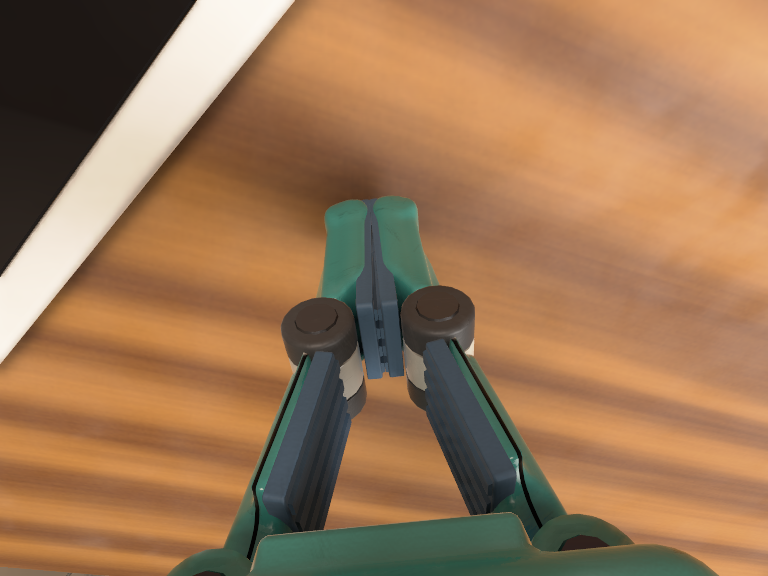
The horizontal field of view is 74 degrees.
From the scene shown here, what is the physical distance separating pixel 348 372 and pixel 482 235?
0.078m

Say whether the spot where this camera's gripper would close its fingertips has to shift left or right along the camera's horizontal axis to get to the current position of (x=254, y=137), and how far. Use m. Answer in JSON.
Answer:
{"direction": "left", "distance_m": 0.033}

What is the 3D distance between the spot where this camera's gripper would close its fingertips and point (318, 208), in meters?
0.030

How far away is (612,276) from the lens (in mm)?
177

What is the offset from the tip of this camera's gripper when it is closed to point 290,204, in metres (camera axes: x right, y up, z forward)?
(-0.026, 0.018, 0.016)

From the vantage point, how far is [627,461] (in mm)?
255

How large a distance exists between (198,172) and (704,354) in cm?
20.1

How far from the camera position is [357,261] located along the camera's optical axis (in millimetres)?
116

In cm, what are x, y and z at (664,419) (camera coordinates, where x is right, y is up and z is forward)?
(12.9, -6.0, 23.3)

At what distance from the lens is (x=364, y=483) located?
0.255 metres

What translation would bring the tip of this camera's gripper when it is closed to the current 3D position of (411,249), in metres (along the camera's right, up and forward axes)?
(0.009, 0.002, -0.017)

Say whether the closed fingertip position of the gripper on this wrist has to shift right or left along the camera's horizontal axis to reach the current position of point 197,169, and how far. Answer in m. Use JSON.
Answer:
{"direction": "left", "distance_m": 0.050}

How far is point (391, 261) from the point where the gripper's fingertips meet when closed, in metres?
0.022

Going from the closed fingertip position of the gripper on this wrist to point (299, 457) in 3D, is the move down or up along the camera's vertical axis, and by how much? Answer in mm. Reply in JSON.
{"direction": "down", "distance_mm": 33}

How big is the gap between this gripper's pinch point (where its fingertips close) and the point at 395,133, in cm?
3.6

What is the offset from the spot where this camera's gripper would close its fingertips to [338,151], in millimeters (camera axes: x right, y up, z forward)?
(-11, 32, 6)

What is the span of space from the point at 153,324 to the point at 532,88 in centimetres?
14.5

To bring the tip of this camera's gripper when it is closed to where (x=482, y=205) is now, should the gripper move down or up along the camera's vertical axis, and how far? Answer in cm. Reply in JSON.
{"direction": "up", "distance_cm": 1.9}

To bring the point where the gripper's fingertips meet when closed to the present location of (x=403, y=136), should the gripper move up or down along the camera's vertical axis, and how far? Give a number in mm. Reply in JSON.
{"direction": "up", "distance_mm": 35}

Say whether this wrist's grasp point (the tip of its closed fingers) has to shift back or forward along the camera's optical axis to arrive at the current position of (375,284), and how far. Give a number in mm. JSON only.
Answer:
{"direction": "back", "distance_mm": 23}
